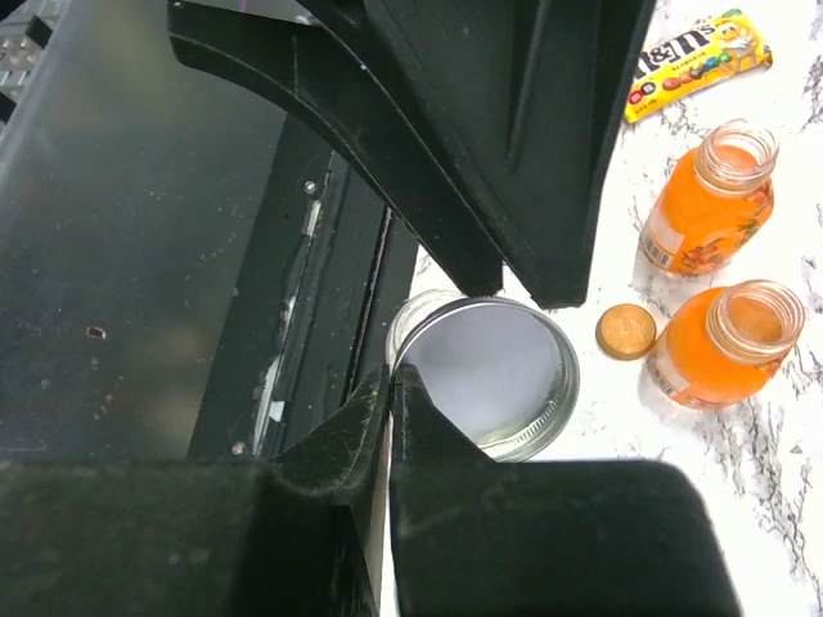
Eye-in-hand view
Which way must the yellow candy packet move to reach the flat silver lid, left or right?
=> left
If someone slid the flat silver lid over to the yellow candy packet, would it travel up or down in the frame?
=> up
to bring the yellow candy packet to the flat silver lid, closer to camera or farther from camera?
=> closer
